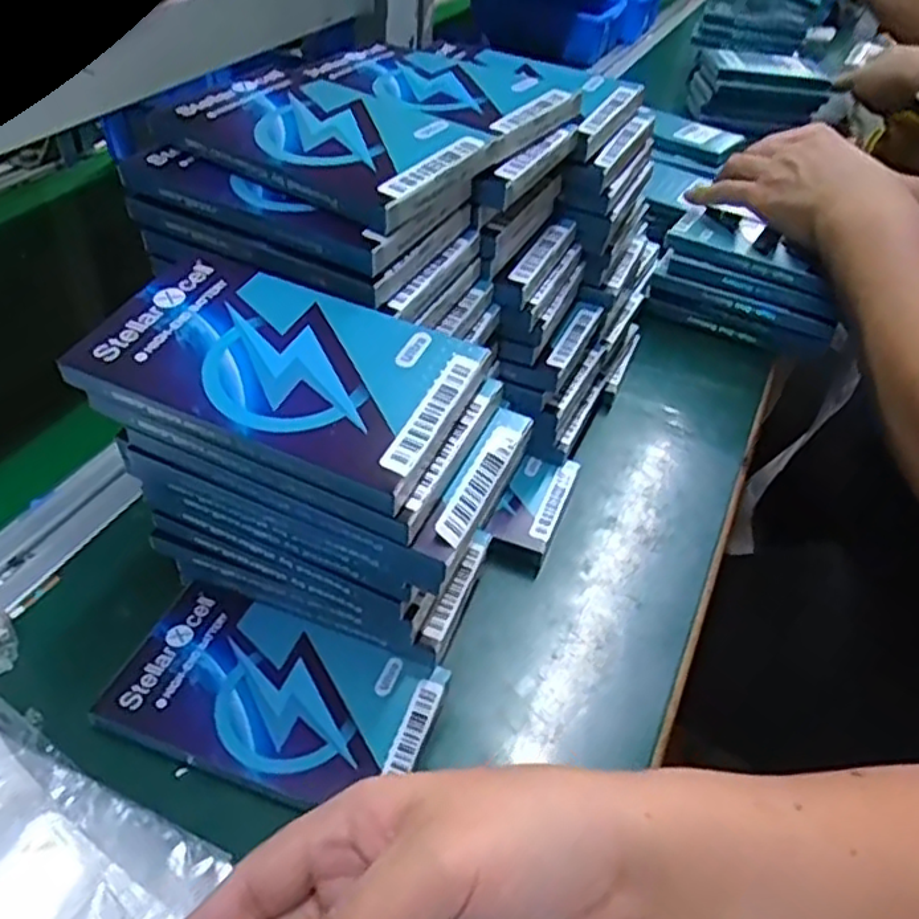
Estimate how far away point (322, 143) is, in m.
0.338
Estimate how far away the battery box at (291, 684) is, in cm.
34.5
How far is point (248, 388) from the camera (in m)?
0.277
